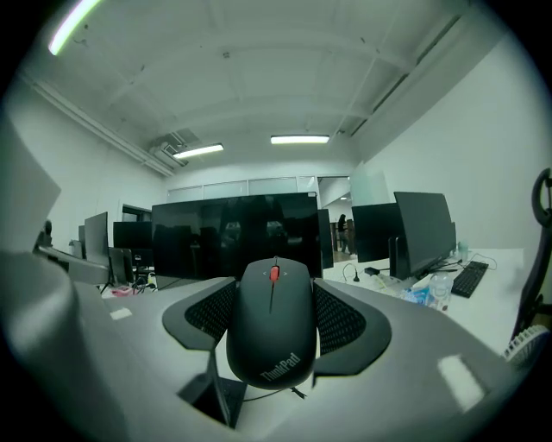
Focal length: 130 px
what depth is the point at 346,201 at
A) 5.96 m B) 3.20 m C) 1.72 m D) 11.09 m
B)

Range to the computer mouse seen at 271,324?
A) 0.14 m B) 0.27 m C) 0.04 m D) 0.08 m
D)

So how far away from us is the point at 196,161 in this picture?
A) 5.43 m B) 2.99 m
B)

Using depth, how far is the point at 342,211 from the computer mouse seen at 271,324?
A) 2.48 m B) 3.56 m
B)

